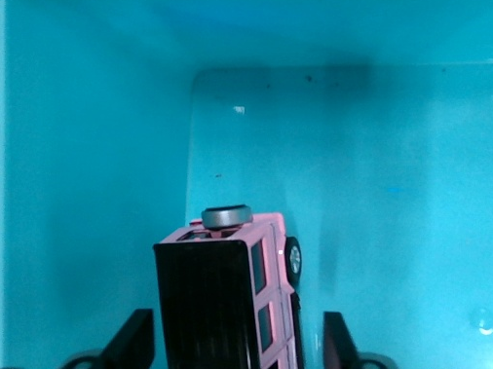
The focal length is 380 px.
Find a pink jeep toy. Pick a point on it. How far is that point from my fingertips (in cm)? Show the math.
Where the fingertips would meet: pixel (240, 326), depth ~ 16.4 cm
Pink jeep toy: pixel (229, 268), depth ~ 14.0 cm
Forward = object depth - fingertip depth = 14.0 - 16.4 = -2.4 cm
Right of the fingertips ~ -0.3 cm
Down from the fingertips ~ -3.0 cm
Total distance = sqrt(forward**2 + right**2 + down**2) = sqrt((-2.4)**2 + (-0.3)**2 + (-3.0)**2) = 3.9 cm
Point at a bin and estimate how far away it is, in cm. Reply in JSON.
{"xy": [376, 99], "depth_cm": 17.7}
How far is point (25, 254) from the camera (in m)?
0.125
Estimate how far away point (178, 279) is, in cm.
14.7
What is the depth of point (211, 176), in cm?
20.2
